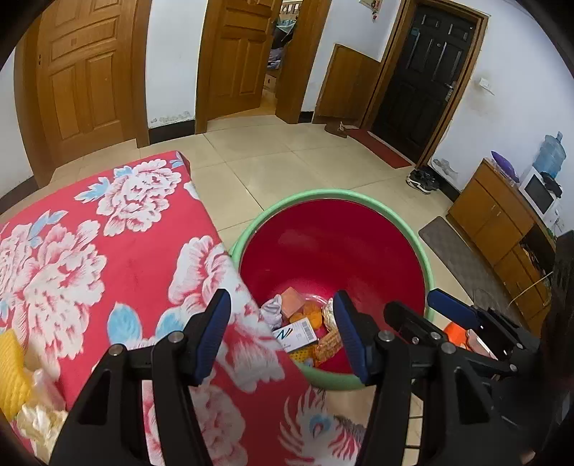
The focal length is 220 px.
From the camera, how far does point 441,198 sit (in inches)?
64.43

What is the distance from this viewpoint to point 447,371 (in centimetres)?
4.9

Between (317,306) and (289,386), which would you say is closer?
(289,386)

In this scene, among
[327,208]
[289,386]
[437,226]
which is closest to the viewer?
[289,386]

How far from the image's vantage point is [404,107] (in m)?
1.845

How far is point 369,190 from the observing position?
4.474 ft

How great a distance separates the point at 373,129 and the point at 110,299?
2.839 m

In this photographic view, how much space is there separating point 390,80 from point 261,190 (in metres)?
2.140

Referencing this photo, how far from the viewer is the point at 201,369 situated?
0.067 metres

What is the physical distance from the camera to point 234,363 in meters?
0.129

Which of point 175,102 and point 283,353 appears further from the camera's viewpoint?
point 175,102

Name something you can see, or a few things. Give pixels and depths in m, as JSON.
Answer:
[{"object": "red floral cloth", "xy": [108, 251], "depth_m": 0.158}, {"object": "white crumpled cloth", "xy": [272, 310], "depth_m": 0.376}]

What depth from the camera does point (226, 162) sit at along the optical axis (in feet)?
4.105

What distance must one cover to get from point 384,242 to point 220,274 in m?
0.236

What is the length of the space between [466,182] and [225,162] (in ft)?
6.870

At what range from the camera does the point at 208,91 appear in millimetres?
1239

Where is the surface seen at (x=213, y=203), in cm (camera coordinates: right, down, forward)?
(-33.6, -16.5, 100.8)

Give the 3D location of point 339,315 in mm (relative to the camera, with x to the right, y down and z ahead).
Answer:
(28, 39, 103)
